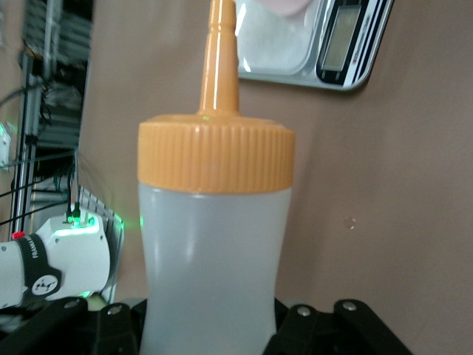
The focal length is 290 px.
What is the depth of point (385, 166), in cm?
26.1
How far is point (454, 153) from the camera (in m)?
0.228
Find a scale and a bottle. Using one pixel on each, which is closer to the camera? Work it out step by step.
Scale: at (348, 44), depth ≈ 26.2 cm
Bottle: at (214, 251), depth ≈ 7.8 cm
Depths: 7.8 < 26.2
Closer to the camera: bottle
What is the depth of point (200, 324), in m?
0.084
